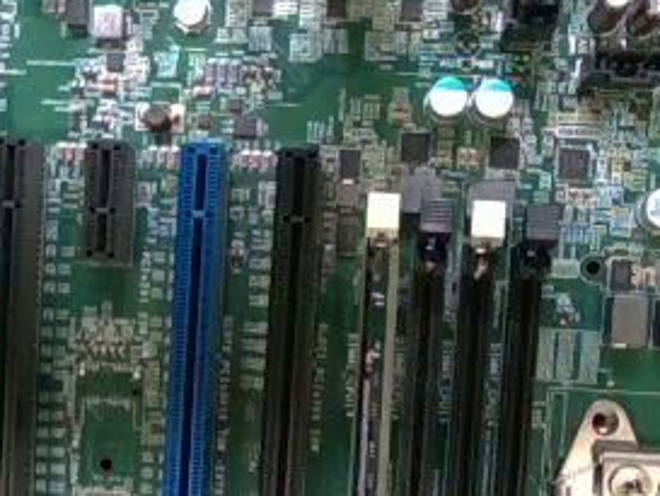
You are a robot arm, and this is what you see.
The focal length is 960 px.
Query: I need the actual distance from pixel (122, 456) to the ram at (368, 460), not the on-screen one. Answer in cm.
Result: Somewhere around 5.5 cm.
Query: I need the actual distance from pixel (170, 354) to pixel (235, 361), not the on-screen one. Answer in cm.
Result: Somewhere around 1.5 cm.
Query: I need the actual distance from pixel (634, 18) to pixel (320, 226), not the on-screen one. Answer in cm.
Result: Somewhere around 7.6 cm.
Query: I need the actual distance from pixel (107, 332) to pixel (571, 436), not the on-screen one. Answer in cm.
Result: Somewhere around 10.4 cm.
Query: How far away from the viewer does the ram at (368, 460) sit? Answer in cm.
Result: Its depth is about 20.3 cm.
